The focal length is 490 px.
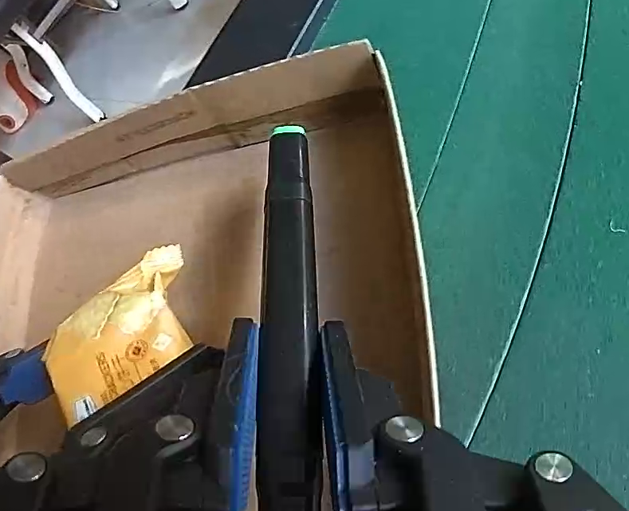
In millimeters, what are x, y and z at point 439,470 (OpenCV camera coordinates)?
(20, 35, 72)

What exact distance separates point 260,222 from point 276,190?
53 mm

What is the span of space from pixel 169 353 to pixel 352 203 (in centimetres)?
8.2

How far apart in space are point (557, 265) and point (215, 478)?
12.6cm

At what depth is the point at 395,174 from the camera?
0.172 m

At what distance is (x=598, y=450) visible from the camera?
12.2cm

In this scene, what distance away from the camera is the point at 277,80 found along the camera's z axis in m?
0.170

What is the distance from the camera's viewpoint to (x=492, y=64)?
0.184 metres

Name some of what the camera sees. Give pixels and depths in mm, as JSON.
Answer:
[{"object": "black marker", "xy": [290, 304], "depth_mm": 118}, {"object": "packet", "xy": [119, 336], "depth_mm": 148}]

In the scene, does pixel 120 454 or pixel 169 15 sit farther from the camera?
pixel 169 15

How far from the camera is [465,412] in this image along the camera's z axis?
0.475 ft

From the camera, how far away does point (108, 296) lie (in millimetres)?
159

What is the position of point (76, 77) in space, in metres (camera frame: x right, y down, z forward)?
(-1.056, -0.772, 1.887)

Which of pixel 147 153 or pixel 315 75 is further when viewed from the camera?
pixel 147 153

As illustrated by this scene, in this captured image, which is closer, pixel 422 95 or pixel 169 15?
pixel 422 95

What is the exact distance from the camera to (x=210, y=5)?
5.389 ft

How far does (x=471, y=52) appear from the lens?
190 millimetres

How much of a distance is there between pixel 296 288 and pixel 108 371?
7.1 centimetres
